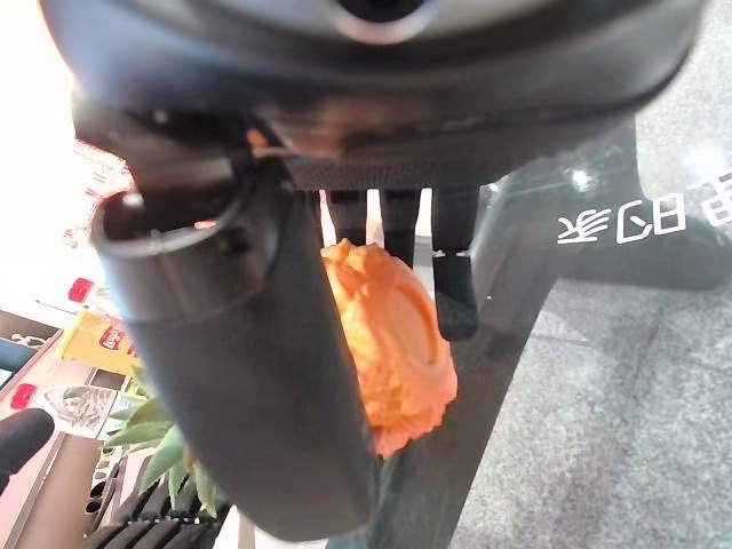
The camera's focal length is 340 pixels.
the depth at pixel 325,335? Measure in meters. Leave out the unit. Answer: 0.072
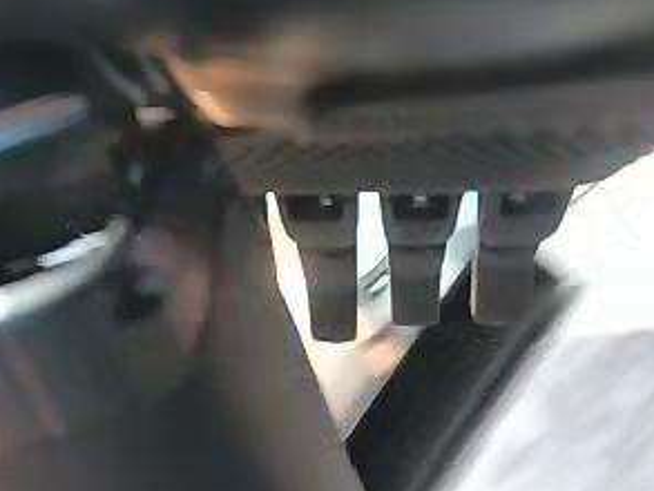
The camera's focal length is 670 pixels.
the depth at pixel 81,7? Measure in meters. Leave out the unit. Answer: 0.057
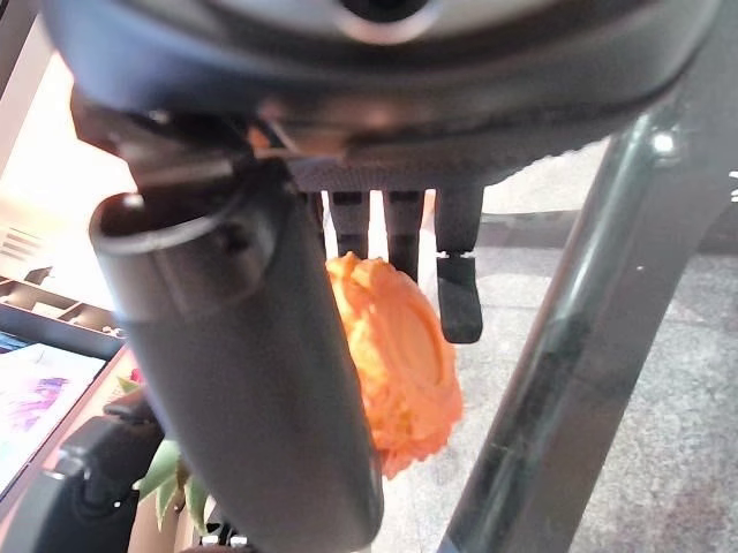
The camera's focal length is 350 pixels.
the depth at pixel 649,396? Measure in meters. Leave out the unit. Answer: 0.419
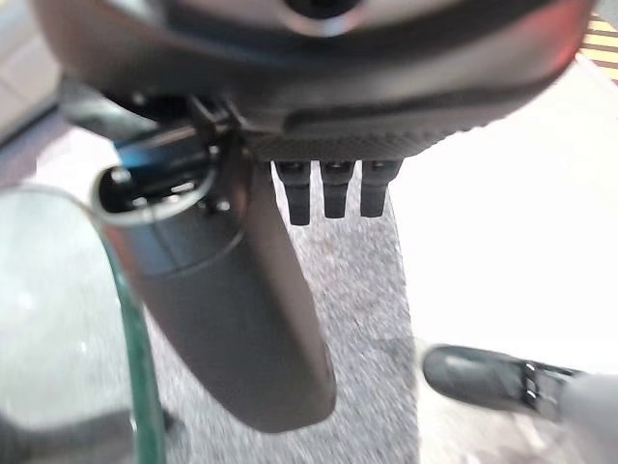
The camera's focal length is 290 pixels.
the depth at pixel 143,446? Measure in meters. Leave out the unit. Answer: 0.105
